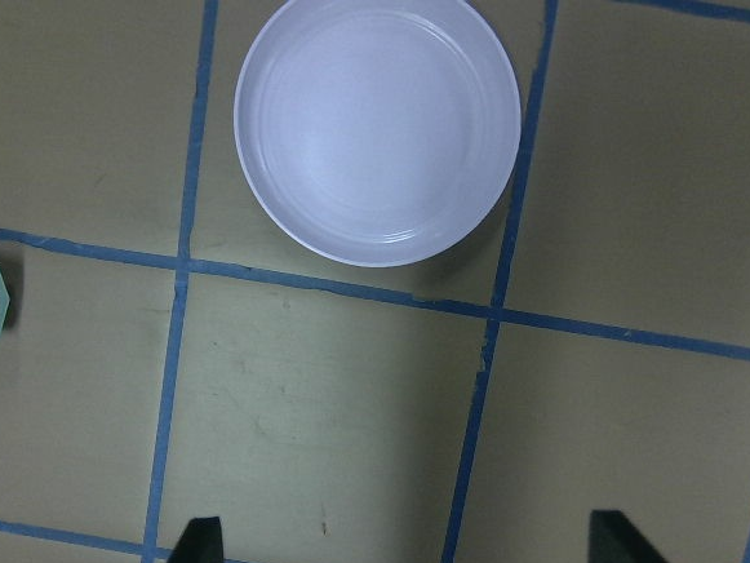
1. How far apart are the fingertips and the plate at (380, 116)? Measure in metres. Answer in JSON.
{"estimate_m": 0.343}
